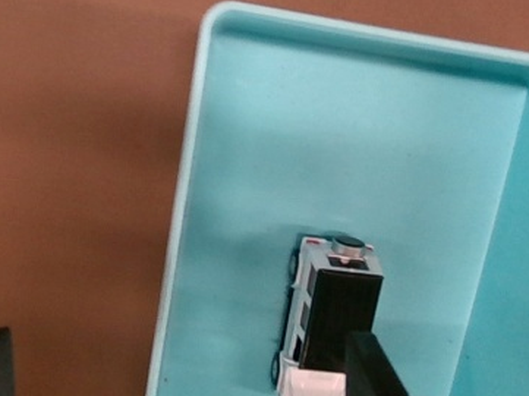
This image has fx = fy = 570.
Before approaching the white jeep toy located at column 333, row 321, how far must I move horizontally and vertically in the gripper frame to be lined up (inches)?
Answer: Right by 3.2 in / down by 3.0 in
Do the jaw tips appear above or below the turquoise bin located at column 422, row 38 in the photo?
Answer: Below
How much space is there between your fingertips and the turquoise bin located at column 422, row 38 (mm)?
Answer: 189 mm
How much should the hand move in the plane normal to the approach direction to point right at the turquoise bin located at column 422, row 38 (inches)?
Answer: Right by 4.3 in / up by 3.8 in
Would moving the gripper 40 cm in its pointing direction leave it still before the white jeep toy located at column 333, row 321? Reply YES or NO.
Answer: NO
